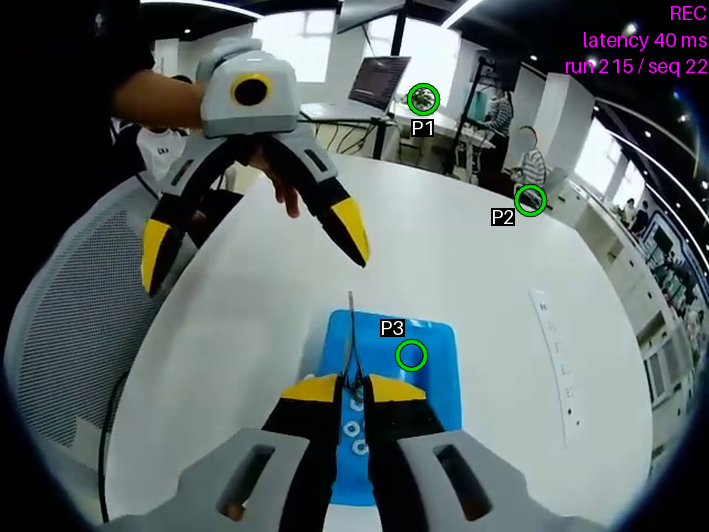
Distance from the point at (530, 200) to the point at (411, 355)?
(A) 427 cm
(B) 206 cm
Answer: (B)
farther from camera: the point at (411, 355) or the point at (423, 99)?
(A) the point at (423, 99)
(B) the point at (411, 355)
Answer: (A)
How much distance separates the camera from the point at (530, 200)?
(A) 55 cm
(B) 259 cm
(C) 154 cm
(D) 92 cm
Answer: (C)
